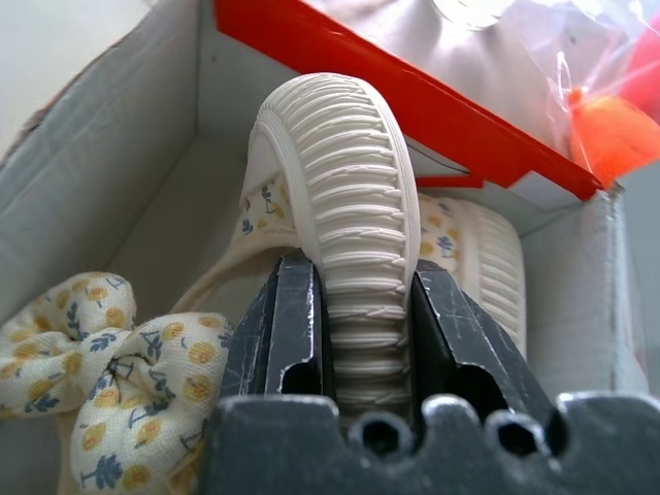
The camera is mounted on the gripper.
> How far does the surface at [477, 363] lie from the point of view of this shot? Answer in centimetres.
5.9 cm
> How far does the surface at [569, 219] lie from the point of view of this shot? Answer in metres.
0.169 m
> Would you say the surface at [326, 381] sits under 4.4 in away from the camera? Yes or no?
Yes
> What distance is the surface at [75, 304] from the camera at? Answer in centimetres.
10.4 cm
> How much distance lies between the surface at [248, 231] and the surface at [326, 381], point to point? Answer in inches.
2.5 in
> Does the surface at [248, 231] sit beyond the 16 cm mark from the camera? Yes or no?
No
